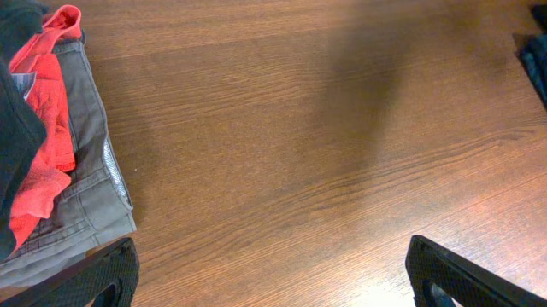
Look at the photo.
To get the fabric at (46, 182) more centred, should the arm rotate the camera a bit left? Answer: Yes
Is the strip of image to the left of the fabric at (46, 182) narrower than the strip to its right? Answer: Yes
